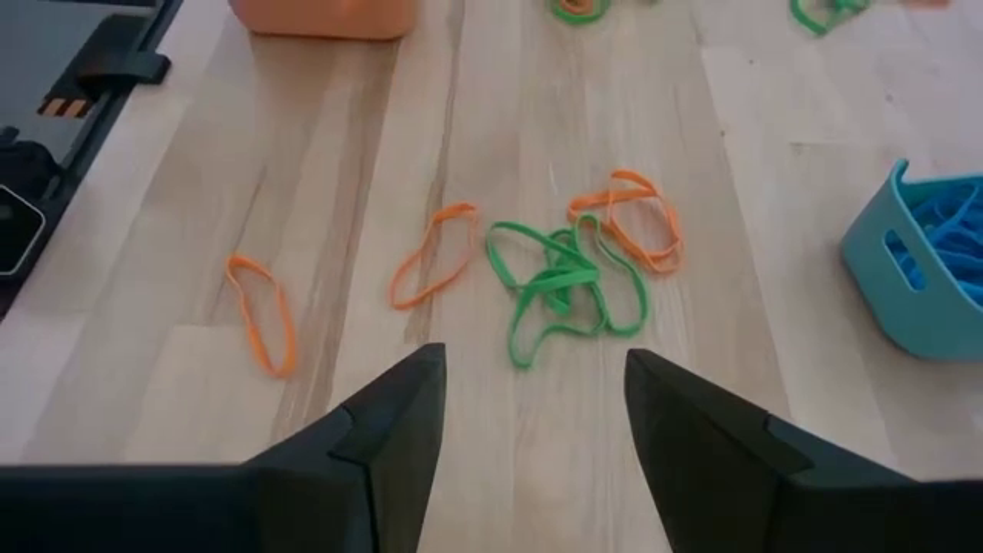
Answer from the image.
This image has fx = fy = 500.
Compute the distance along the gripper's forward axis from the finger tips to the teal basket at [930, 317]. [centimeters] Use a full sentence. The remaining forward travel before the fingers are even with the teal basket at [930, 317] is 12.1 cm.
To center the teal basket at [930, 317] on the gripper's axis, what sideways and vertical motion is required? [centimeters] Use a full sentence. The in-plane displacement from the gripper axis to the teal basket at [930, 317] amounts to 20.0 cm right and 4.5 cm down.
